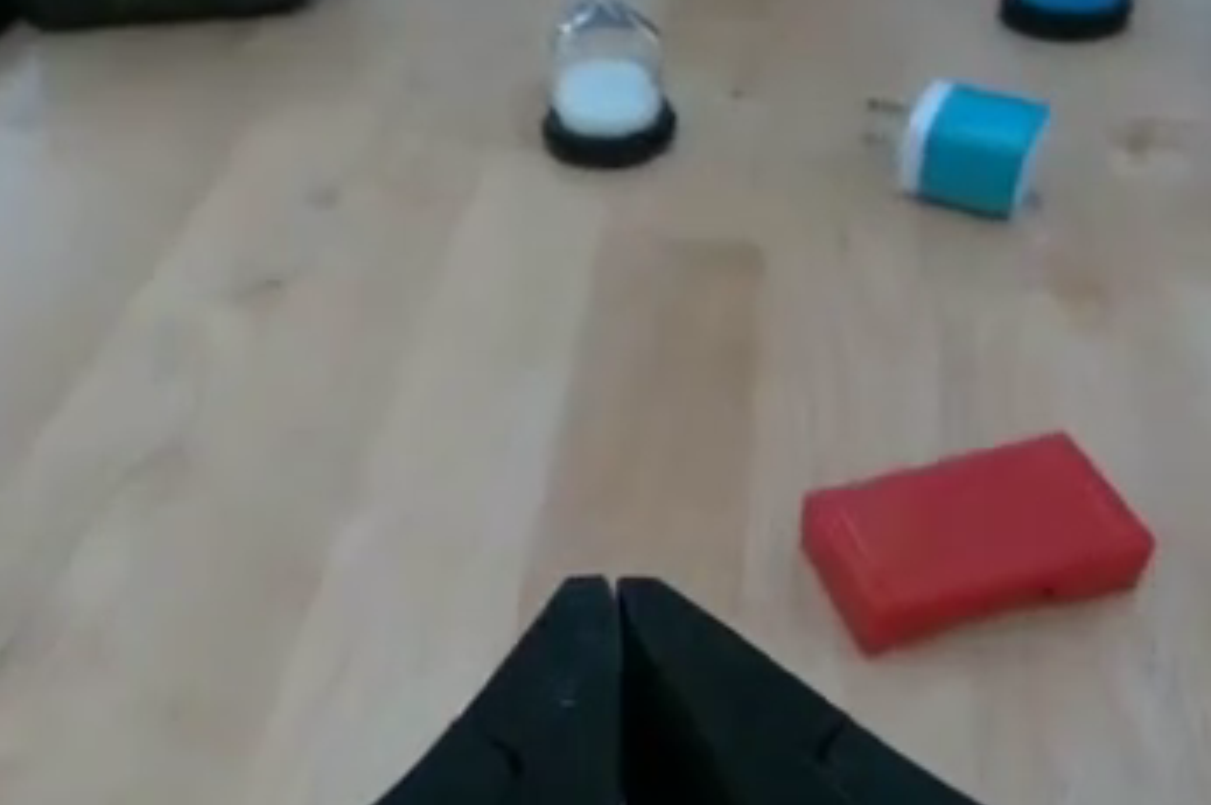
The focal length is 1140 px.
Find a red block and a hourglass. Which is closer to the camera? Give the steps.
Red block: at (974, 533), depth ≈ 23.0 cm
Hourglass: at (1069, 1), depth ≈ 40.7 cm
Comparison: 23.0 < 40.7
Closer to the camera: red block
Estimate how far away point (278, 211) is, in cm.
37.9
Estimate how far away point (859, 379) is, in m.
0.291
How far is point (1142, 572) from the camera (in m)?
0.238
